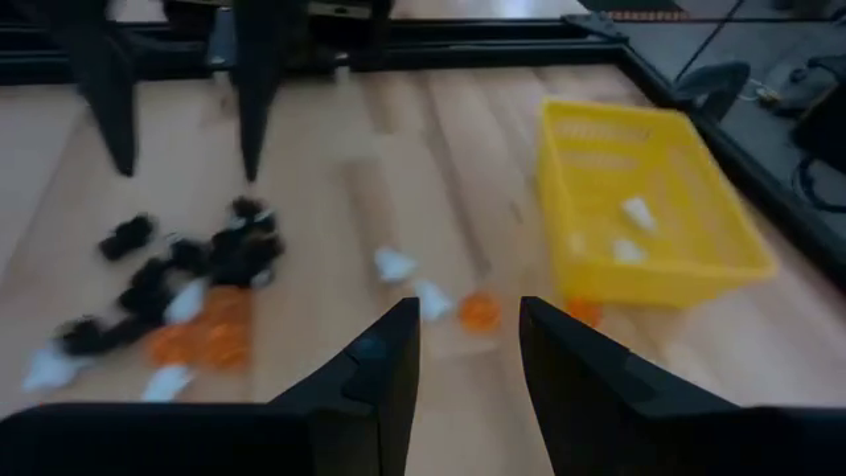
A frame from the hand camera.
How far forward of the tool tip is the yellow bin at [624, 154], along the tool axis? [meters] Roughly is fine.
about 0.25 m

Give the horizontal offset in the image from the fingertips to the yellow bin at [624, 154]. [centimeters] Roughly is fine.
right by 14 cm

